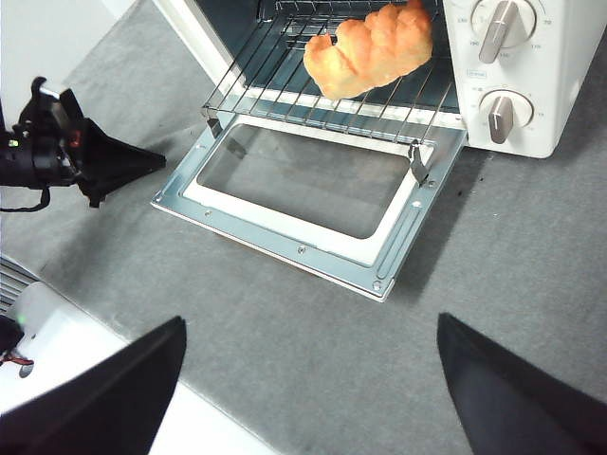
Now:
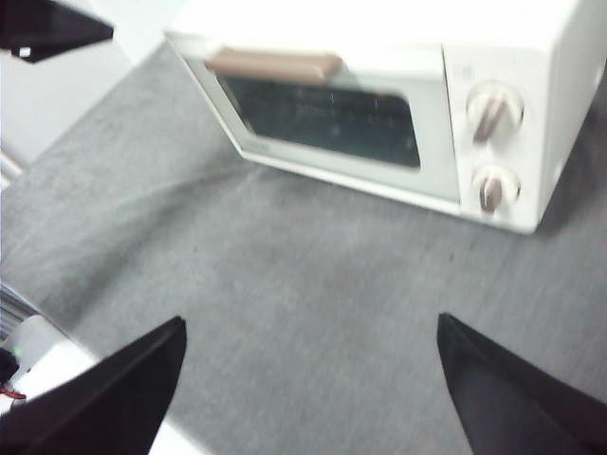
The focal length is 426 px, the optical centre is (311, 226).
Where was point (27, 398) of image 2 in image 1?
[34, 364]
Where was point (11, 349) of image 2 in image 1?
[15, 317]
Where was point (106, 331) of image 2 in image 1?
[107, 293]
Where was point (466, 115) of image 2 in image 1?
[471, 23]
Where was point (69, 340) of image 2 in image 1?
[70, 303]
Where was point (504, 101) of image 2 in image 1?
[514, 3]
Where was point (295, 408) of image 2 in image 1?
[302, 356]
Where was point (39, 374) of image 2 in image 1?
[44, 340]
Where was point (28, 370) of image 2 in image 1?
[33, 336]
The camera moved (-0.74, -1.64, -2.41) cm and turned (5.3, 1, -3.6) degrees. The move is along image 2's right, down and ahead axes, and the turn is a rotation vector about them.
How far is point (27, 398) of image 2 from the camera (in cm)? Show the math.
In image 1: (34, 364)
Lens distortion: small
Corrected for the turn = (34, 364) rotated by (-5.3, -1, 3.6) degrees = (4, 392)
Disparity in x = 4 - 27 = -23 px
Pixels from centre = 4 - 311 = -307 px
Depth = (focal length * move right - pixels from centre * move ahead) / disparity = (426 * (-0.74) - (-307) * (-2.41)) / (-23) = (-315.24 - 739.87) / (-23) = -1055.11 / (-23) = 45.9 cm
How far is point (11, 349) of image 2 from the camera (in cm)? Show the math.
In image 1: (15, 317)
Lens distortion: small
Corrected for the turn = (15, 317) rotated by (-5.3, -1, 3.6) degrees = (-10, 341)
Disparity in x = -10 - 11 = -21 px
Pixels from centre = -10 - 311 = -321 px
Depth = (focal length * move right - pixels from centre * move ahead) / disparity = (426 * (-0.74) - (-321) * (-2.41)) / (-21) = (-315.24 - 773.61) / (-21) = -1088.85 / (-21) = 51.8 cm
